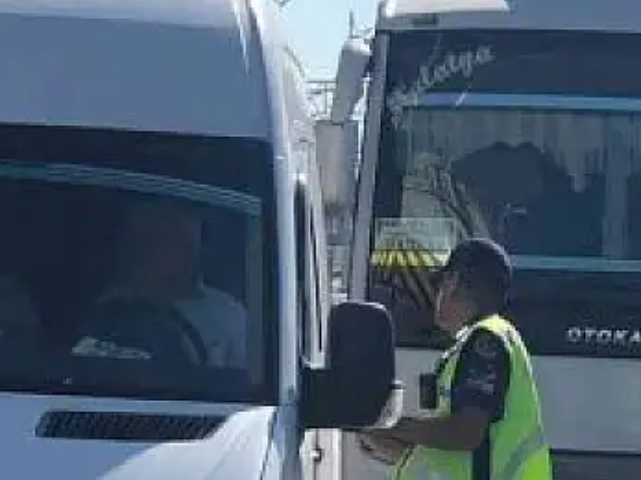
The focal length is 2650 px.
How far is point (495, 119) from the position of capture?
460 inches

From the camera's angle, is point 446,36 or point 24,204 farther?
point 446,36

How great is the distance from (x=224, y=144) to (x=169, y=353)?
0.68m

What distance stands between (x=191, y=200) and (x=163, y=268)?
0.23 m

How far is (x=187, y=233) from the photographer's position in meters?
7.05

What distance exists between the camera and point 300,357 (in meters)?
7.08

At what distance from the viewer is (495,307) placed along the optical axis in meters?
7.84

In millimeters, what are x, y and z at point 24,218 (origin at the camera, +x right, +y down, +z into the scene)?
(-783, -56, 7033)

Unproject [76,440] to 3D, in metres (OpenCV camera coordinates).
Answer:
(-0.58, 0.47, 6.27)

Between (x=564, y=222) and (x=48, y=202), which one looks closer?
(x=48, y=202)

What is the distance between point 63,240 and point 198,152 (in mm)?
459

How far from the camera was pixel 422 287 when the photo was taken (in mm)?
11390

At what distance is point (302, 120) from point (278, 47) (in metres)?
1.05

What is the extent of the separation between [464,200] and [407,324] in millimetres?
670

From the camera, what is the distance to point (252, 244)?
7097mm

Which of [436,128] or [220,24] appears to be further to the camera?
[436,128]

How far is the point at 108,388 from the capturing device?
666 cm

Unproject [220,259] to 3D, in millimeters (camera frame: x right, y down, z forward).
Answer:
(-265, 52, 7051)

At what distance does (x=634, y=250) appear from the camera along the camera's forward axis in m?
11.5

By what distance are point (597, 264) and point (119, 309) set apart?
4841mm

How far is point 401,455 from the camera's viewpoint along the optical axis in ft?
26.2
